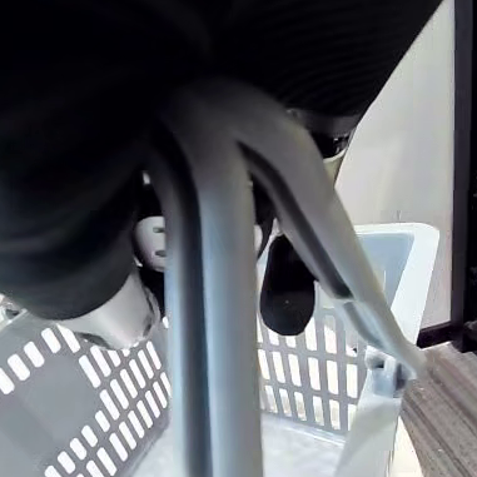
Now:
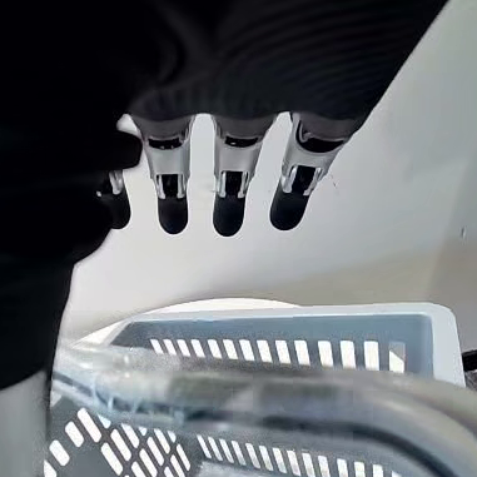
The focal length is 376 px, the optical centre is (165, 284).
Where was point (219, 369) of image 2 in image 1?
moved
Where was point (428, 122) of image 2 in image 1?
hidden
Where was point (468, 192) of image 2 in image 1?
[402, 172]
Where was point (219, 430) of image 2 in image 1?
moved
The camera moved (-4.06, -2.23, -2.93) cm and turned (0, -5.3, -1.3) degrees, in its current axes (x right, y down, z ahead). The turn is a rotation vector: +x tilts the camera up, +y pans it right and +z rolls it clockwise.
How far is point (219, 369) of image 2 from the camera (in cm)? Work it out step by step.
Same point in image 1: it moved, so can't triangulate
Depth ~ 6.8 cm
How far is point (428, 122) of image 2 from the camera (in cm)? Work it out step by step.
Same point in image 1: hidden, so can't triangulate
Depth ~ 51.2 cm
